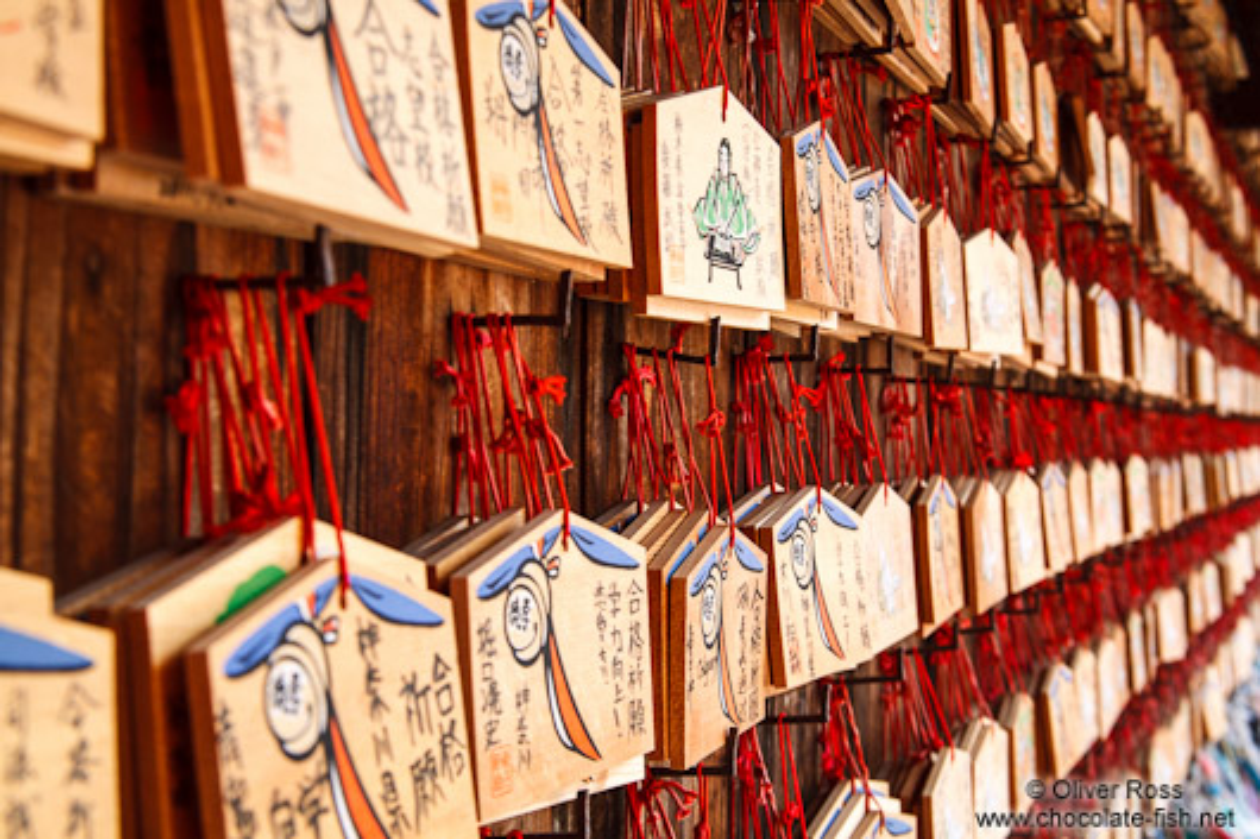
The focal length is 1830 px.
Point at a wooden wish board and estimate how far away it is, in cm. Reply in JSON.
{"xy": [552, 661], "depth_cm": 62.9}
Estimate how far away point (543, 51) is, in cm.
63.3
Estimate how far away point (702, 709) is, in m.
0.741
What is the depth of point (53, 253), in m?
0.505
